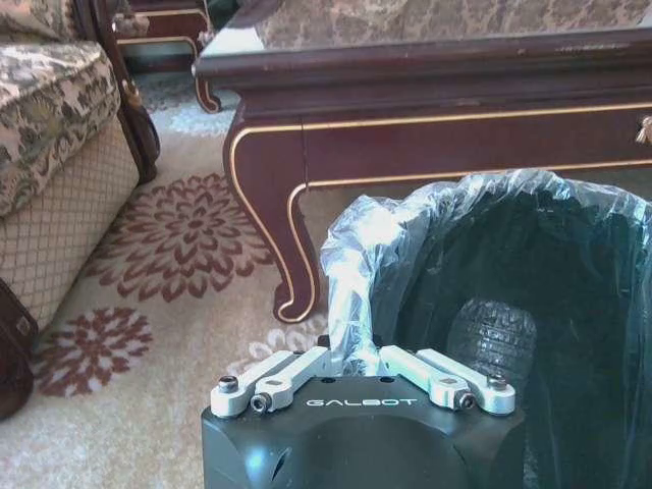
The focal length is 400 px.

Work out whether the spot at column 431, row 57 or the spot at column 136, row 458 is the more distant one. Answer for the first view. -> the spot at column 136, row 458
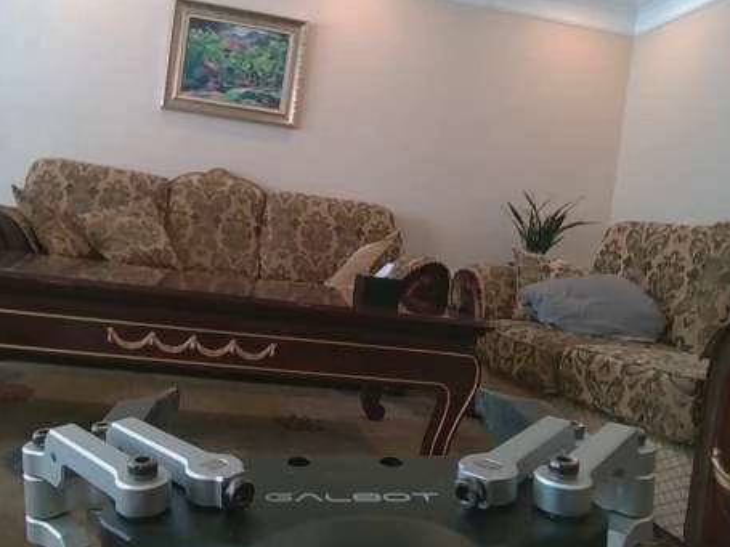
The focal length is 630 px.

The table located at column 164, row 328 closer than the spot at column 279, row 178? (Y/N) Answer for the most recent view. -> Y
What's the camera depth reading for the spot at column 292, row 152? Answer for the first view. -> about 59.5 cm
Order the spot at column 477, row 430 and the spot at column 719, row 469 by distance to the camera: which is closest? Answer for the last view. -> the spot at column 719, row 469
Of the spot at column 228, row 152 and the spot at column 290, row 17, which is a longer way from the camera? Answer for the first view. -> the spot at column 290, row 17
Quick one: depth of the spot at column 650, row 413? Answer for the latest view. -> about 177.7 cm
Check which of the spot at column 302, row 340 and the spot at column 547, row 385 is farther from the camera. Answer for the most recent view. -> the spot at column 547, row 385
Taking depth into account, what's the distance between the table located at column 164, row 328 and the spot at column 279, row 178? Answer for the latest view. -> about 228.9 cm
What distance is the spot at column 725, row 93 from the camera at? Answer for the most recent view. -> about 363.9 cm
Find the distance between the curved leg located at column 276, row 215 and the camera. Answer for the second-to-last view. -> about 66.5 cm
